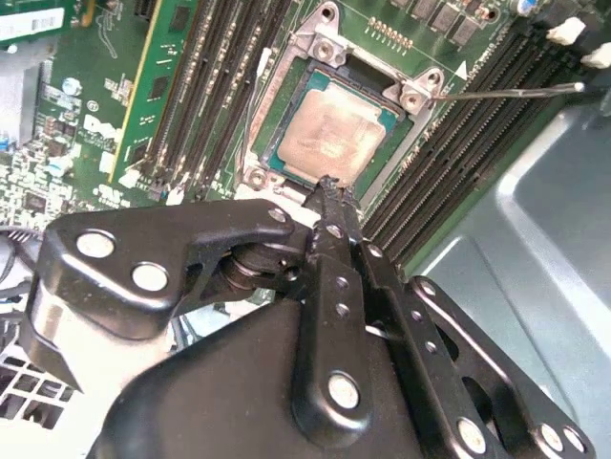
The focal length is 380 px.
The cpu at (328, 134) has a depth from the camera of 18.2 cm.
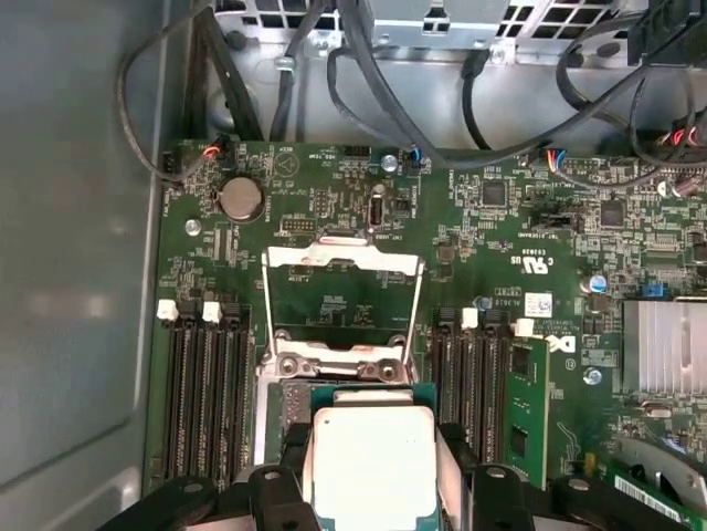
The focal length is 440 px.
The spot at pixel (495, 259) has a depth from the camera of 21.1 cm.
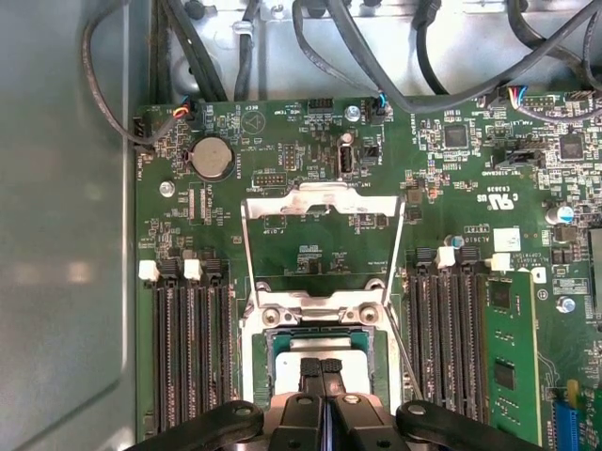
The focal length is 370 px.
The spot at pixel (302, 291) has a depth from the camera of 18.2 cm.
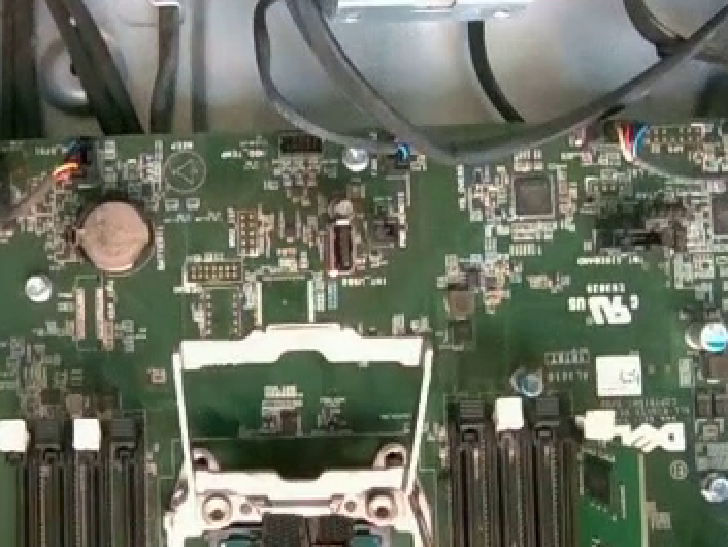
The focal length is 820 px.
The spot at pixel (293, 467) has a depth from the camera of 23.8 cm.
